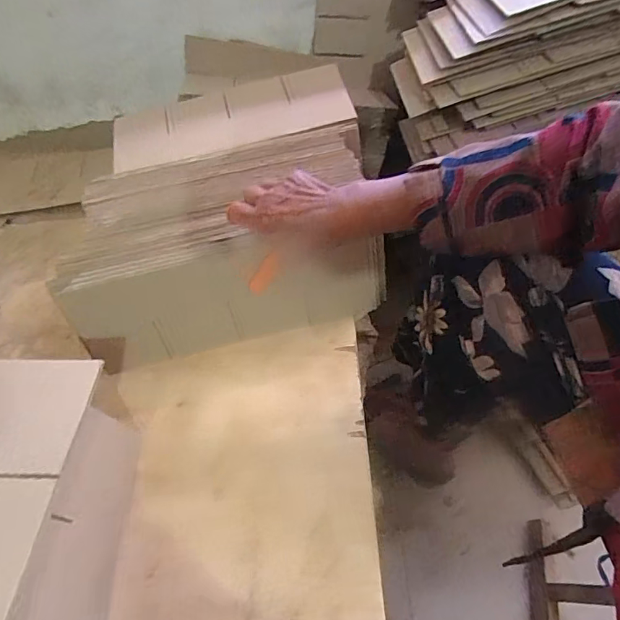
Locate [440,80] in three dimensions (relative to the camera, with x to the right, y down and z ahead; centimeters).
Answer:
(16.8, -29.7, 58.4)

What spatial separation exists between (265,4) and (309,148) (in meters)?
0.31

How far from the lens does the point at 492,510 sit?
747 millimetres

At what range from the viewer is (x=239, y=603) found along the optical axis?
0.41 meters

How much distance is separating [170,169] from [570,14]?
51.8 centimetres

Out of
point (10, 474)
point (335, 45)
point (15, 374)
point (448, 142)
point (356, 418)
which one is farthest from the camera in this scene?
point (335, 45)

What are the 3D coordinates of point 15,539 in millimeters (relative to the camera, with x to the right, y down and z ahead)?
(-215, 167, 329)

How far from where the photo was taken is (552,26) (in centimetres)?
53.0

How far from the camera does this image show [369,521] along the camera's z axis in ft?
1.43

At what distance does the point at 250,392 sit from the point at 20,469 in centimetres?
24.5

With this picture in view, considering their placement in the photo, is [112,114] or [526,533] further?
[112,114]

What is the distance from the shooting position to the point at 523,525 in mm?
723

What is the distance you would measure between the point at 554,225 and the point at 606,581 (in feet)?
1.69

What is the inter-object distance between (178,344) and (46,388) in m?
0.18

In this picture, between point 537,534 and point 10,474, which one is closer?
point 10,474

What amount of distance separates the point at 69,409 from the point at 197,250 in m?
0.21

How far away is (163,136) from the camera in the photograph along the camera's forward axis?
2.127 feet

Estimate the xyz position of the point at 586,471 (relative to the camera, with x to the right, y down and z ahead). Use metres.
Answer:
(0.241, 0.141, 0.394)

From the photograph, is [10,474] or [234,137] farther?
[234,137]

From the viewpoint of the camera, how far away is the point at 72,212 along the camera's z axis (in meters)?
0.78

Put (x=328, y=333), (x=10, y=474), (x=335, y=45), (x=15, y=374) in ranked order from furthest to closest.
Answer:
1. (x=335, y=45)
2. (x=328, y=333)
3. (x=15, y=374)
4. (x=10, y=474)

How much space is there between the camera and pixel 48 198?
2.590 ft

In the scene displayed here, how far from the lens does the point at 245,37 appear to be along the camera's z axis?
77.2cm
